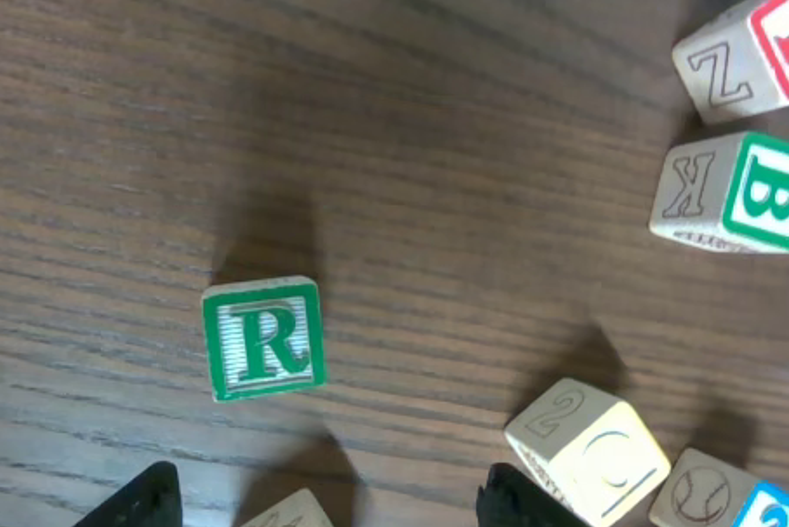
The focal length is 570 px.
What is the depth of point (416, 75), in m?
0.176
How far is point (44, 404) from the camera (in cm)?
16.7
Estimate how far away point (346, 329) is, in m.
0.179
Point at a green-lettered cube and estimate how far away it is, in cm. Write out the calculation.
Pixel: (263, 319)
Edge pixels: (206, 345), (322, 331)
Apparent size = √((322 − 206)² + (345 − 331)²) = 117 px
True size ≈ 2.9 cm
Distance = focal length × true size / apparent size = 570 × 2.9 / 117 = 14.1 cm
